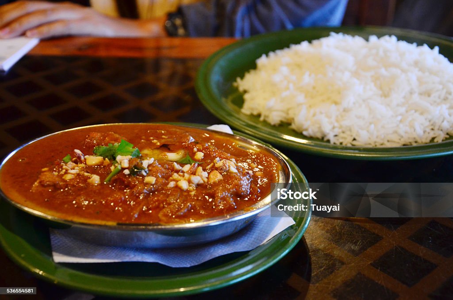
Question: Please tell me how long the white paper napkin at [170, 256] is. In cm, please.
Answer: It comes to about 15.5 cm.

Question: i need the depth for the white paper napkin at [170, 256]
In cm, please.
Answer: It's about 41.1 cm away.

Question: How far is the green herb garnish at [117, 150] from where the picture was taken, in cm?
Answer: Depth: 43.7 cm.

